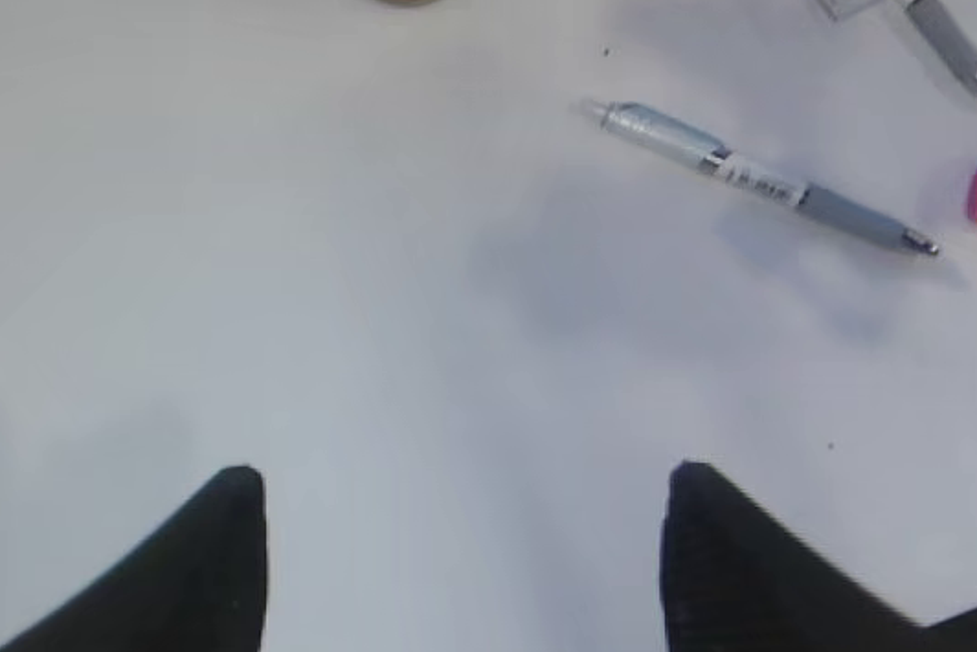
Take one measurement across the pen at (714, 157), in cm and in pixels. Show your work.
True size ≈ 14.8 cm
Edges: (585, 101), (936, 254)
Apparent size = √((936 - 585)² + (254 - 101)²) = 383 px
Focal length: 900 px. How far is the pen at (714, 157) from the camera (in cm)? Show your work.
Distance = focal length × true size / apparent size = 900 × 14.8 / 383 = 34.8 cm
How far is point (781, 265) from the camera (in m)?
0.35
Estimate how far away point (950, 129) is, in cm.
36.9
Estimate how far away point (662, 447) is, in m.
0.34
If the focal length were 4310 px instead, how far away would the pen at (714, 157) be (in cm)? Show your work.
Distance = focal length × true size / apparent size = 4310 × 14.8 / 383 = 166.5 cm
